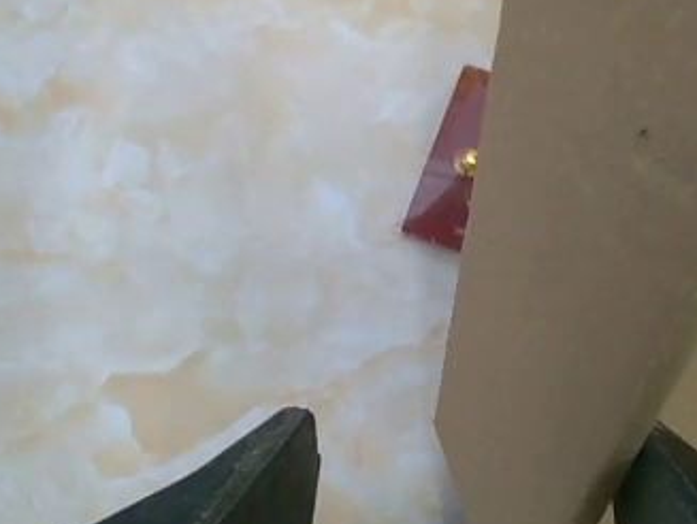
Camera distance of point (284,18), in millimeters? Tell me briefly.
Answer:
In camera coordinates, point (284,18) has a depth of 298 millimeters.
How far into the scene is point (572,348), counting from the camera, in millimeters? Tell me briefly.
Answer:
The range from the camera to point (572,348) is 123 millimeters.
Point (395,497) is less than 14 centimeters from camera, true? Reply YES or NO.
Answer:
NO
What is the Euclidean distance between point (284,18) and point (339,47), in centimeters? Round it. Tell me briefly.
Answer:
The Euclidean distance from point (284,18) to point (339,47) measures 2 centimeters.
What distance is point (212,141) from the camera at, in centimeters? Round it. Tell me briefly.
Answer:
The camera sees point (212,141) at a depth of 28 centimeters.
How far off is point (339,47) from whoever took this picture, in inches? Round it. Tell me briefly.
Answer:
The z-distance from the camera to point (339,47) is 12 inches.
